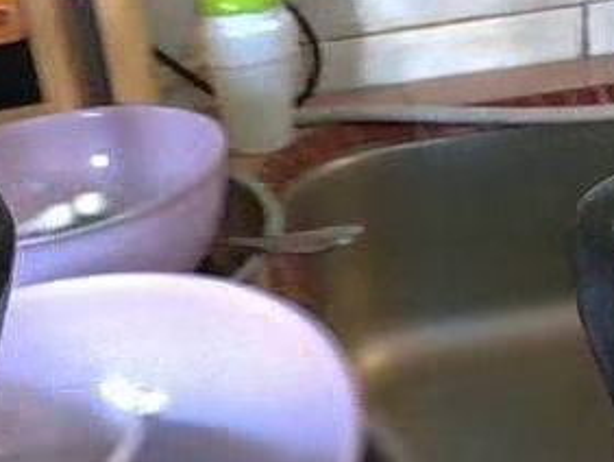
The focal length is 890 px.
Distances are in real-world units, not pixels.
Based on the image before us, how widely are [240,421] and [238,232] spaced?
0.439 feet

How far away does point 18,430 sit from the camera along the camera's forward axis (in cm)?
23.4

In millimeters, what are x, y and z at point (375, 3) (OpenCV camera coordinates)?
(44, -149, 572)

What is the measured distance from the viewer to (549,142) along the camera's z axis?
524 millimetres

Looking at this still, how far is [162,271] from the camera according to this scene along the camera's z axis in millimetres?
298

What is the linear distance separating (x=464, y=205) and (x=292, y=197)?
0.119 meters

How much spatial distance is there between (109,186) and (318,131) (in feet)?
0.586

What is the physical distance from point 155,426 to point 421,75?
41.0cm

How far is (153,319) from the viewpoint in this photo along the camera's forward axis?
0.240 m

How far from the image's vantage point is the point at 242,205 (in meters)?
0.362

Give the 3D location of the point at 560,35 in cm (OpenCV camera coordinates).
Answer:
(16.9, -13.2, 59.7)

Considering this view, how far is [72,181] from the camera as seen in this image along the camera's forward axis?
37.4 cm

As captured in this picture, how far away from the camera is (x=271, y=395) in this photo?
214 millimetres

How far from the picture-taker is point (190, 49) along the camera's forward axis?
560 millimetres

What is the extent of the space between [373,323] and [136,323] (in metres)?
0.304

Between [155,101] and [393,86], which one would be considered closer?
[155,101]

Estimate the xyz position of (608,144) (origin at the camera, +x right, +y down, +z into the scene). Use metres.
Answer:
(0.176, -0.051, 0.528)

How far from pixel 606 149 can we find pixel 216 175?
29.6cm

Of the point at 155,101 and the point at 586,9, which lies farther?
the point at 586,9

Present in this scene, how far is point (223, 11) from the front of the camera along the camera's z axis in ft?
1.502
